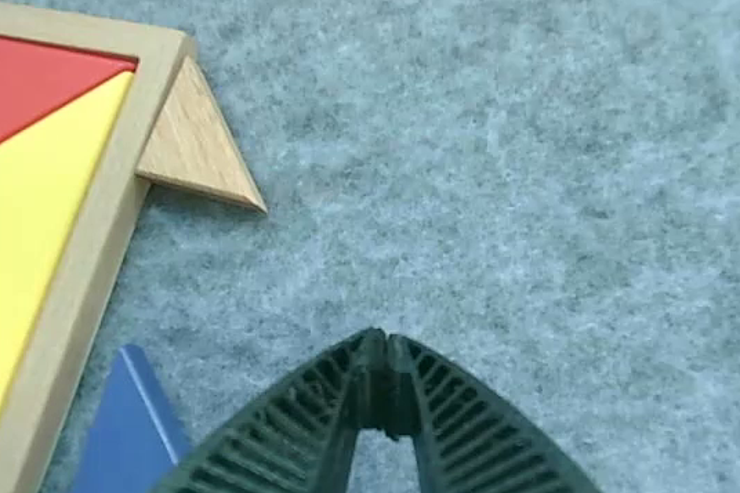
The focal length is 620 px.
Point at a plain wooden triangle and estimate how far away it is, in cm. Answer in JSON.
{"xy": [196, 147], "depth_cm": 15.5}
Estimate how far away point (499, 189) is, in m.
0.152
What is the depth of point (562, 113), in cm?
15.5
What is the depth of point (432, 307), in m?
0.146
